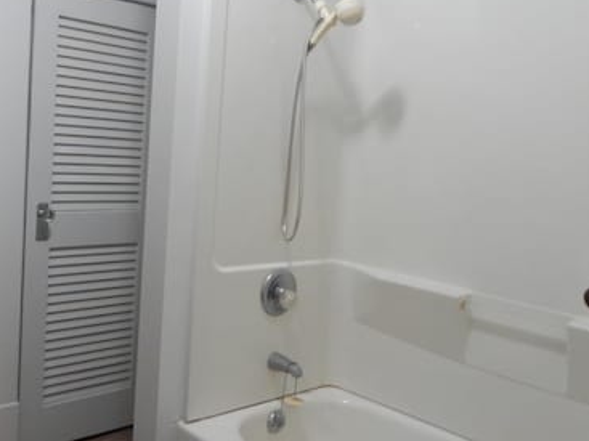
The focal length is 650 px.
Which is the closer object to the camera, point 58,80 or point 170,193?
point 170,193

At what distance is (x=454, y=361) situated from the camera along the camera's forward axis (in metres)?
2.15

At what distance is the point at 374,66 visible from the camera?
236cm

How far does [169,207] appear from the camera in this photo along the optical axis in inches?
78.6

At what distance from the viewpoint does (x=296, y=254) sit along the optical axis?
231 cm

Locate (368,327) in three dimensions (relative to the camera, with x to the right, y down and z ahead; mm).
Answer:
(261, 385, 2374)

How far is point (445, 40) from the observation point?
2.16m

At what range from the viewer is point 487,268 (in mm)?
2091

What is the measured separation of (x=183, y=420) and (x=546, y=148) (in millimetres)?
1390

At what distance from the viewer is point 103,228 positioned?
104 inches

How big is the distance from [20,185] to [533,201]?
1.76 metres

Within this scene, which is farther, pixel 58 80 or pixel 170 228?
pixel 58 80

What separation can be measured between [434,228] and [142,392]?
1.10 metres

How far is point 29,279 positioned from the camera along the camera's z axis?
96.1 inches

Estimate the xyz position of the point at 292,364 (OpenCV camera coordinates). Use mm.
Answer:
(-9, 496, 2258)

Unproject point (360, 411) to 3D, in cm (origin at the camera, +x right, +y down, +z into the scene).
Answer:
(23, 67, 234)

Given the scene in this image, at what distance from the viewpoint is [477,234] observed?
211 centimetres

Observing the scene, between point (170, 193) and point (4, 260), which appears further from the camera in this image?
point (4, 260)

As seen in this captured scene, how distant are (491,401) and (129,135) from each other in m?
1.69

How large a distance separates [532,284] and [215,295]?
0.96 meters

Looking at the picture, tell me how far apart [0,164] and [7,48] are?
41cm
